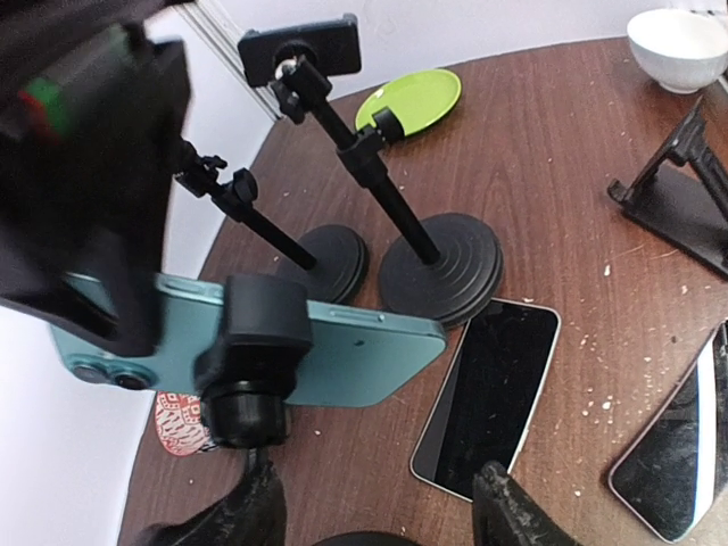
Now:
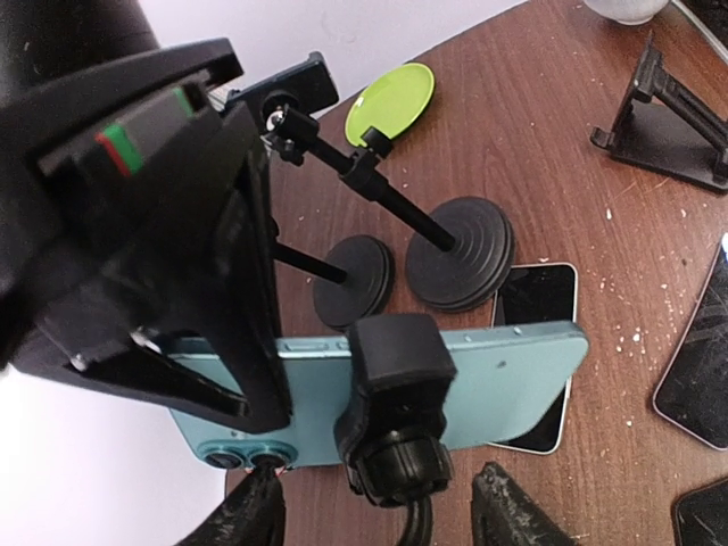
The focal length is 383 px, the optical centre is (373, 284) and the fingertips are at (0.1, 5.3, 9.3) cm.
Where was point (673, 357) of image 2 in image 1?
[641, 435]
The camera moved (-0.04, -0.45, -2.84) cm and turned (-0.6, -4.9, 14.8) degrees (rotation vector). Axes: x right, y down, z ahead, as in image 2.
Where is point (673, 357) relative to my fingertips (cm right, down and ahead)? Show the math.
Match in image 1: (641, 435)
Lens distortion: large, but it has little effect on this depth
Without the rotation = (641, 435) rotated by (0.6, 4.9, -14.8) degrees = (724, 358)
Parallax in x = 724 - 673 = 51 px
Pixels from centre = 724 - 373 = 351 px
Depth = (focal length · move right - pixels from centre · move ahead) / parallax = (383 · (-0.04) - 351 · (-2.84)) / 51 = (-15.32 - (-996.84)) / 51 = 981.52 / 51 = 19.2 cm
Right of the camera ≈ 19.4 cm
Down from the camera ≈ 4.8 cm
From the fingertips = (right, down, depth) - fingertips = (19.4, 4.8, 19.2) - (0.1, 5.3, 9.3) = (19.3, -0.5, 9.9) cm
Is that point where the fingertips would close? no
